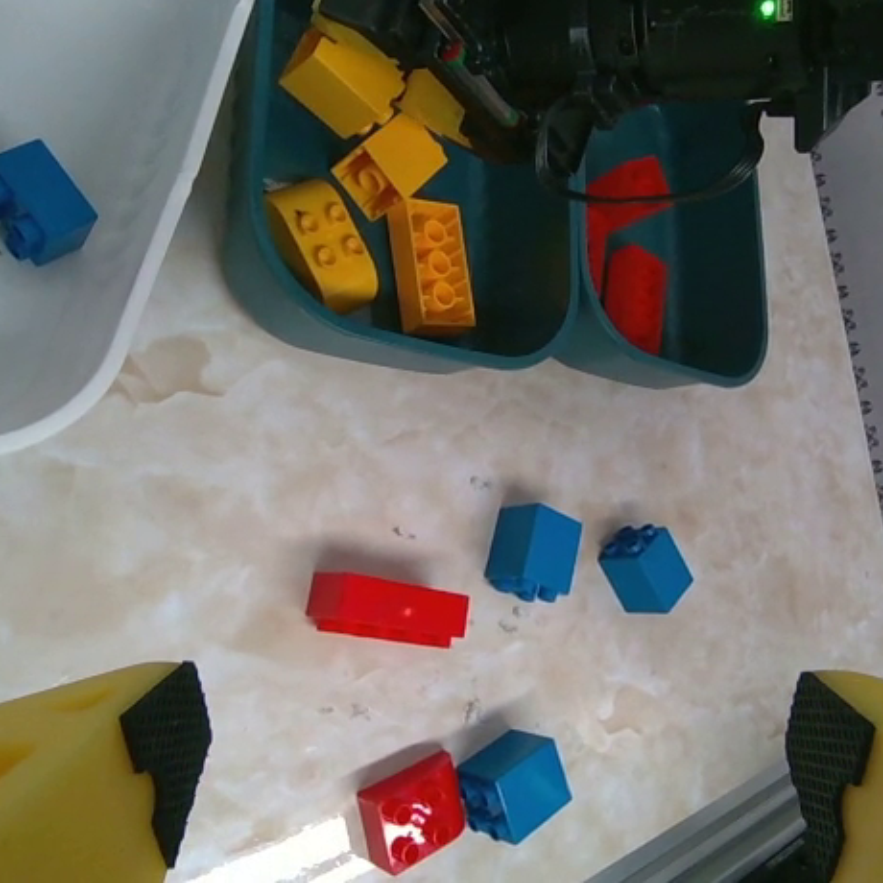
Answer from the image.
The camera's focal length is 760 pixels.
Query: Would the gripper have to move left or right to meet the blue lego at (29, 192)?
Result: left
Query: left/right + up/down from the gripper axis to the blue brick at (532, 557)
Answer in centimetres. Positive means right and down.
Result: 1.7, 14.6
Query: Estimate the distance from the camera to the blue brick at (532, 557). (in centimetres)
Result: 36.9
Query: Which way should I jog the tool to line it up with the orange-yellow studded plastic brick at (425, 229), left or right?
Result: left
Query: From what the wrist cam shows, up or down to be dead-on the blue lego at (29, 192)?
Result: up
